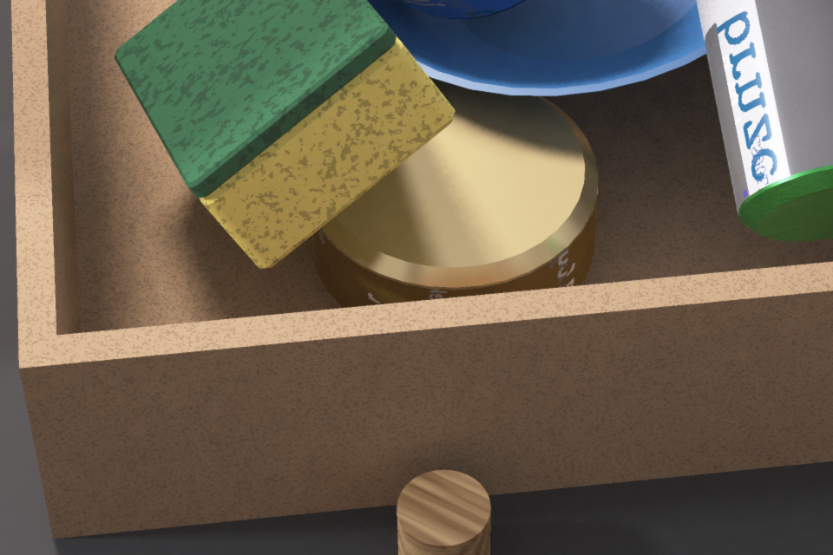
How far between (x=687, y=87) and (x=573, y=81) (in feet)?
0.234

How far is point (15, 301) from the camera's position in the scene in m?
0.794

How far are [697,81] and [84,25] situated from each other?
198mm

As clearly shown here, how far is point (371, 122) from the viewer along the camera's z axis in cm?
71.9

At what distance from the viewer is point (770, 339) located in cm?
70.7

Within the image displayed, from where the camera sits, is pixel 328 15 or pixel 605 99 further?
pixel 605 99

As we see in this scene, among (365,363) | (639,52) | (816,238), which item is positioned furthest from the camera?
(639,52)

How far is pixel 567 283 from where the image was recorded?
77.3 cm

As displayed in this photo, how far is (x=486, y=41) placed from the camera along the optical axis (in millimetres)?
822

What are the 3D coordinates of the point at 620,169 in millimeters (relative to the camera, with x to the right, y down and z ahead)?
(63, -33, 822)

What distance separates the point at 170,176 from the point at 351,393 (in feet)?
0.478

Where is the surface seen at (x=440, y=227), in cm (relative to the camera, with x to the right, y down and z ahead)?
(0.7, -1.4, 76.0)

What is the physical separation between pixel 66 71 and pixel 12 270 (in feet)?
0.242

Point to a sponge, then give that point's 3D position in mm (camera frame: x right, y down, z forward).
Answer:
(280, 109), at (-36, -45, 711)

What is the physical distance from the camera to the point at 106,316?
78.5 cm

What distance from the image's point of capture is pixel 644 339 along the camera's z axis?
70.0cm

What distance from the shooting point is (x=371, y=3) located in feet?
2.688

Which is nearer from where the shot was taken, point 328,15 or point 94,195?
point 328,15
